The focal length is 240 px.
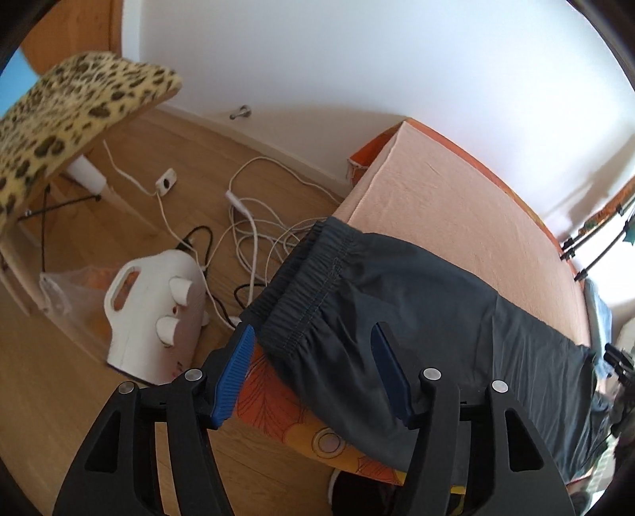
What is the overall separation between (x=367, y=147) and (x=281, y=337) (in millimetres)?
601

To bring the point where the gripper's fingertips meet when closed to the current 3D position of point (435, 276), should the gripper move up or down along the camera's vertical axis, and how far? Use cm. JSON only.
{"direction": "up", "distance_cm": 2.5}

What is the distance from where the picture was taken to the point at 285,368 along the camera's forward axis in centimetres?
14.1

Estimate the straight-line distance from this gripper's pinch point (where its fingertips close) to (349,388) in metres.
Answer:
0.04

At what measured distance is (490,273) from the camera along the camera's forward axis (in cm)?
25.0

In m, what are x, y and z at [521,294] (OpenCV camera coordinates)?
(0.296, 0.042, 0.251)

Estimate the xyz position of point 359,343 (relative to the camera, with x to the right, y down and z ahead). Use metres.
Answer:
(0.030, 0.050, 0.148)

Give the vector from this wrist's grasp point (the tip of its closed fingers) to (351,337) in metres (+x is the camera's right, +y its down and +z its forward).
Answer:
(0.025, 0.012, 0.019)

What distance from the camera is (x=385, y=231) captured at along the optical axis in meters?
0.24

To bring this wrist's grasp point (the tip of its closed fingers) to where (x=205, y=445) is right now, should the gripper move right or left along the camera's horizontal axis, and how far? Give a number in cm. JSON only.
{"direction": "left", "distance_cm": 2.8}

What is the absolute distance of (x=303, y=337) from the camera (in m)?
0.14

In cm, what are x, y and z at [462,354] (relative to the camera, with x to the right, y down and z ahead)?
(13.6, 8.2, 18.2)

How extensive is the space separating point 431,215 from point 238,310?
41.8 cm

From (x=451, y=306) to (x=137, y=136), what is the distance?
3.647 ft

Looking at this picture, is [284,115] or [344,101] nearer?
[344,101]

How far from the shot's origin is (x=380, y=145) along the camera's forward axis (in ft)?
1.88

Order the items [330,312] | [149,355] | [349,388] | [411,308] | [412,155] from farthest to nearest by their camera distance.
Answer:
[412,155] → [149,355] → [411,308] → [330,312] → [349,388]

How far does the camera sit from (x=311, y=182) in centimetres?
75.3

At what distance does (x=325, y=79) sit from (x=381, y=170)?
41.7 cm

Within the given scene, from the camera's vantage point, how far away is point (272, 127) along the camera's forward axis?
0.68 metres

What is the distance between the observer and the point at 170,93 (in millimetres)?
184

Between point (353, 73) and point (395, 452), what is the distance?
2.239 feet

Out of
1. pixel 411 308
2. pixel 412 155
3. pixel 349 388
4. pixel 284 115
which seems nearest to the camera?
pixel 349 388

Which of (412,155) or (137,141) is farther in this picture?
(137,141)

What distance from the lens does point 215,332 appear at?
47.1cm

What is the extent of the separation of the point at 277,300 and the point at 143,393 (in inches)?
4.37

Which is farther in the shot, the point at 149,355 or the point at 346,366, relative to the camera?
the point at 149,355
